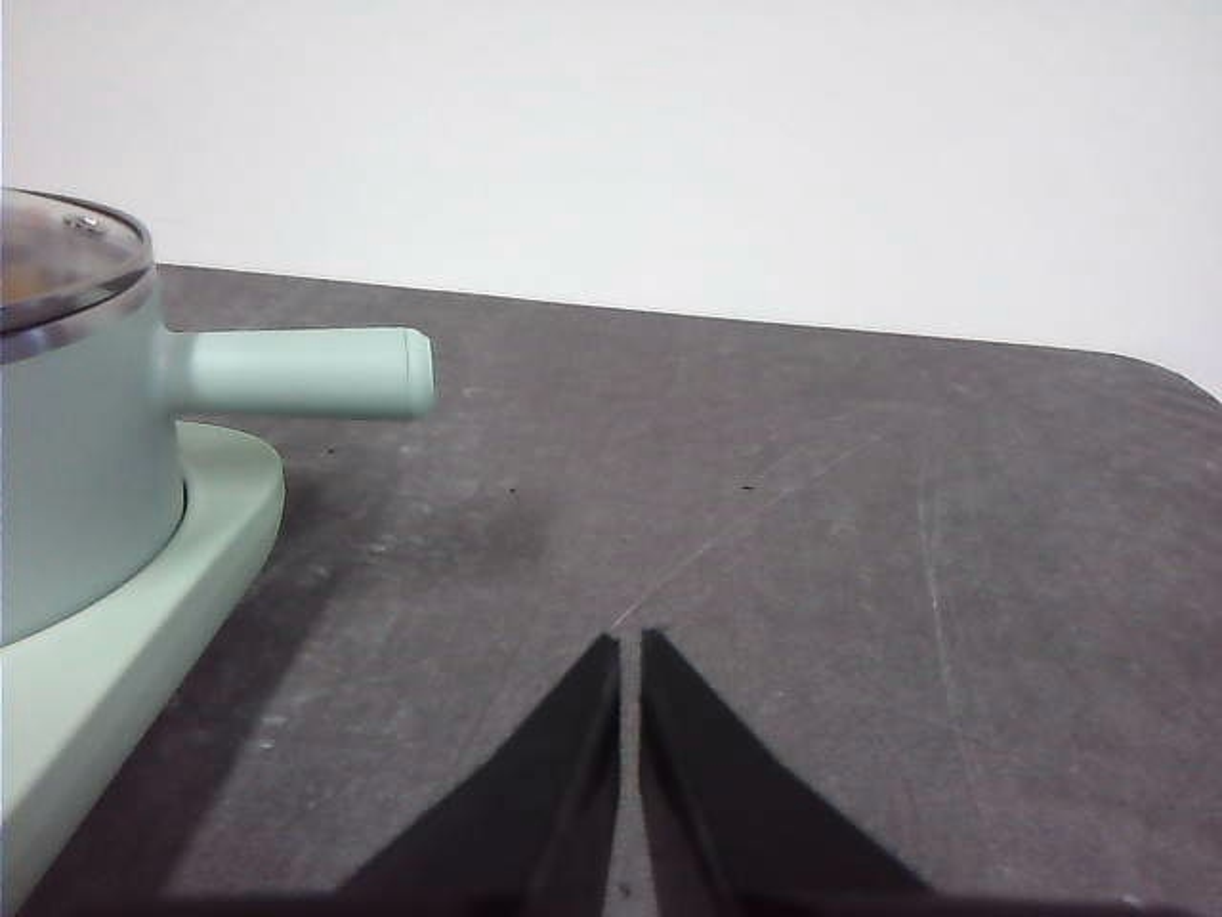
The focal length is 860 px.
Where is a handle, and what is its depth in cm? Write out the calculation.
Location: (306, 373)
Edges: (300, 329), (300, 415)
Apparent size = 415 − 329 = 86 px
Actual size ≈ 2.9 cm
Distance = focal length × actual size ÷ apparent size = 860 × 2.9 ÷ 86 = 29.0 cm
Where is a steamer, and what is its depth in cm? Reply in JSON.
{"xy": [67, 459], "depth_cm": 23.6}
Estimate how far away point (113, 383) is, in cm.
24.6
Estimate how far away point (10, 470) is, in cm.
22.3
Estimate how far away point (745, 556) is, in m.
0.413
